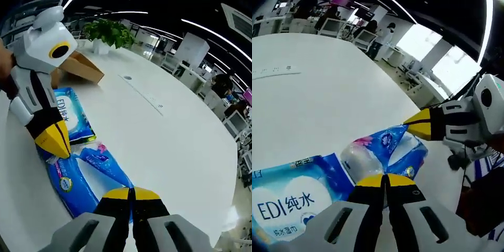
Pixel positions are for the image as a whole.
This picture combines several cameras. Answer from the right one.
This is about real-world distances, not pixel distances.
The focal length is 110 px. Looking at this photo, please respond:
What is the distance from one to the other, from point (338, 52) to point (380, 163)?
0.54 m

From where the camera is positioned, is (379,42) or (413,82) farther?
(413,82)

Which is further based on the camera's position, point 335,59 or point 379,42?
point 379,42

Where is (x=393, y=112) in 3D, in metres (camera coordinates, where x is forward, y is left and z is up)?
(0.332, -0.048, 0.041)

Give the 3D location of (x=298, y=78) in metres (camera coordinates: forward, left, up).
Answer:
(0.206, 0.204, 0.117)

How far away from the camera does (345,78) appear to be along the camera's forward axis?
0.31 meters

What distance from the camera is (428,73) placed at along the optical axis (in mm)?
3521

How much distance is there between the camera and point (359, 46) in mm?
2185

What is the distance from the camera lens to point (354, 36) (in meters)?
1.98

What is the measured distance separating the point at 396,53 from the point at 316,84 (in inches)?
180.10

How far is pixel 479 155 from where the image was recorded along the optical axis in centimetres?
95.2

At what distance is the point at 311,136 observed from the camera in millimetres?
156

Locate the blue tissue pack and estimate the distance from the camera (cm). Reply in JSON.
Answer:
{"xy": [381, 154], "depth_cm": 13.0}

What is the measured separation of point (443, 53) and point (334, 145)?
505.2 centimetres

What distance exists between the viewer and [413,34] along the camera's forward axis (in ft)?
11.93

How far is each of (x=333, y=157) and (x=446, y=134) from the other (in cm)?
14.9

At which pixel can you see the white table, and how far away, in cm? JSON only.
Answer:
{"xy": [303, 99], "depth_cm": 18.6}

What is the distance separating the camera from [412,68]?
3202 millimetres
